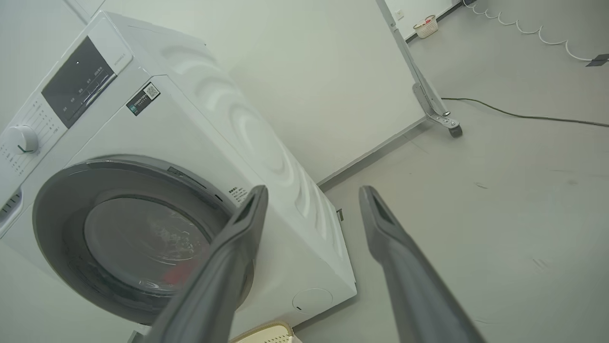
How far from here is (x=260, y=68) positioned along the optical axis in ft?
2.804

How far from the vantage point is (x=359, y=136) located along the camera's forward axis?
1.004 m

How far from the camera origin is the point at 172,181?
39.9 cm

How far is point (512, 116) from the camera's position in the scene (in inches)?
30.11

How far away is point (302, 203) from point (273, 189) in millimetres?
144

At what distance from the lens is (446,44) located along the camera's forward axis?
65.52 inches

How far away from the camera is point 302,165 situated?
1049 millimetres

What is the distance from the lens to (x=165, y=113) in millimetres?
379

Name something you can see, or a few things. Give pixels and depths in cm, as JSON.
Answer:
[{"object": "floor", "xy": [475, 215], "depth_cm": 59.1}]

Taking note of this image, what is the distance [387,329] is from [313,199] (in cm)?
38.2

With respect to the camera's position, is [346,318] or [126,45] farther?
[346,318]

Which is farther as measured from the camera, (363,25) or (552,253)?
(363,25)

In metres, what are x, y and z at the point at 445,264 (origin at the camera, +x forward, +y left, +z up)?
(0.540, -0.331, -0.222)

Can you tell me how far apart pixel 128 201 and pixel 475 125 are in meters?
1.085

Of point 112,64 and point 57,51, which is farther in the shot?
point 57,51

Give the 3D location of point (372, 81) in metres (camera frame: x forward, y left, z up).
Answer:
(0.903, -0.266, 0.345)

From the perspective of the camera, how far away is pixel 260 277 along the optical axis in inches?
21.10

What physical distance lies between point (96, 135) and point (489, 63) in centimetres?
152.7
